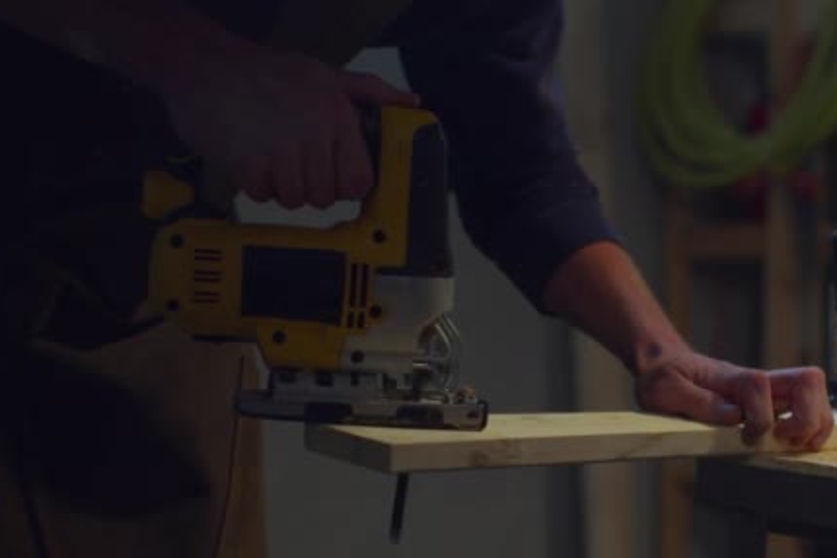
Operator: i need the depth for the wooden plank at (633, 436)
(Unit: metres) Roughly is fine.
Robot: 1.6 meters
Operator: how far away is the wooden plank at (633, 436) from the black and yellow power tool at (331, 290)
(Unit: metres) Roughly is fine.
Robot: 0.3 meters
Operator: So how far away from us is the black and yellow power tool at (331, 290) in this picture (metres)? Roughly is fine.
Robot: 1.5 meters
Operator: The point at (431, 259) and the point at (316, 179): distance (metres)? Roughly is fine.
Robot: 0.1 meters
